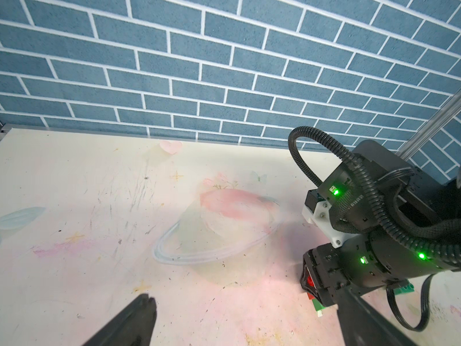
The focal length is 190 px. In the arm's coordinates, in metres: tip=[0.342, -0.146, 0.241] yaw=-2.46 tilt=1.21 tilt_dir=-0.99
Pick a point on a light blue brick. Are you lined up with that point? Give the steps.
Light blue brick: pixel (164, 65)
Where the gripper would land if lowered straight down: (202, 344)
Offset right in the picture: about -0.148 m
Offset up in the picture: about 0.406 m
Picture right, in the arm's axes = (cos(yaw), sin(yaw)) = (cos(-2.46), sin(-2.46)) = (-0.777, -0.630)
Picture up, in the arm's axes = (-sin(yaw), cos(yaw)) = (0.630, -0.777)
Move = offset right * picture right + offset up * picture up = -0.148 * (-0.777, -0.630) + 0.406 * (0.630, -0.777) = (0.371, -0.222) m
New position = tip + move = (0.342, -0.146) + (0.371, -0.222) = (0.713, -0.368) m
Length of the move = sqrt(0.371^2 + (-0.222)^2) = 0.432 m
Lined up (within 0.02 m)? 0.432 >= 0.02, so no
